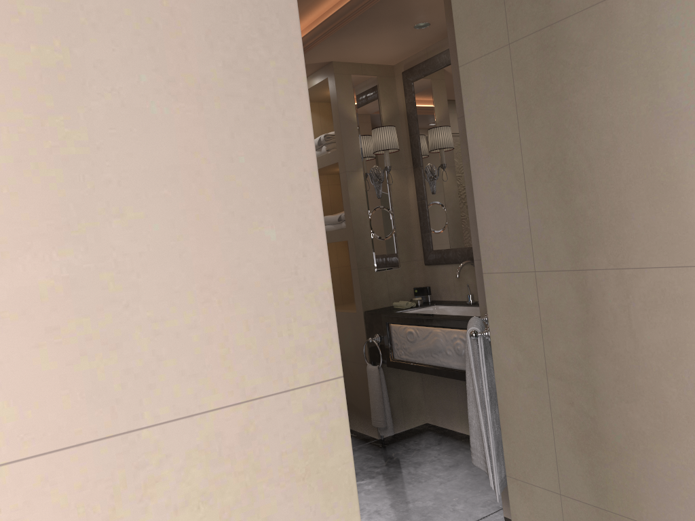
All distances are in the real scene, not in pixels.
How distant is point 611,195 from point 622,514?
0.81 metres

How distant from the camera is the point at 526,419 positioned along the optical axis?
1.77 m

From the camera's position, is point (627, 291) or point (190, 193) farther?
point (627, 291)

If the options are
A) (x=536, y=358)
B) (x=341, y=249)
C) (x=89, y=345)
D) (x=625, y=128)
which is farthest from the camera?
(x=341, y=249)

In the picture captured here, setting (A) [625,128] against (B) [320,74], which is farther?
(B) [320,74]

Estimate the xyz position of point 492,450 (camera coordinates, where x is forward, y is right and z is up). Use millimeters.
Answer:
(2126, 512, -670)

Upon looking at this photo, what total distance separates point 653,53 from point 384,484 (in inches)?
101

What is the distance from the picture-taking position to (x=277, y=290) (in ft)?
1.97

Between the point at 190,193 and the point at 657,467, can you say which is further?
the point at 657,467

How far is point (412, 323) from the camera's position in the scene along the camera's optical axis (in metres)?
3.44

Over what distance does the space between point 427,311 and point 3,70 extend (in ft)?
11.5

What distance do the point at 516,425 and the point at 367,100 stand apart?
2.75m

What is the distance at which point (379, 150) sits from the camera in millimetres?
3862

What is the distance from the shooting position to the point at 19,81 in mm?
488

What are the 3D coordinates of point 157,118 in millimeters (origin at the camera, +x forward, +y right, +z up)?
(545, -172, 129)

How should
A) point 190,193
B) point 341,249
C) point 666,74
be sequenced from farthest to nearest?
point 341,249 → point 666,74 → point 190,193

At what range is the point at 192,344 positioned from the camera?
21.8 inches

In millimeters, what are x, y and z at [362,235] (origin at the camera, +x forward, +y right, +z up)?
(3974, 101, 164)

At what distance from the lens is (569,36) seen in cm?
150

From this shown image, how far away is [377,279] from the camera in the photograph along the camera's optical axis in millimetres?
4024

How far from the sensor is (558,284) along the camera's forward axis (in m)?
1.62

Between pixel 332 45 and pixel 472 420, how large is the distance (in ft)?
7.74

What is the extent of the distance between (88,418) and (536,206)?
1.39m
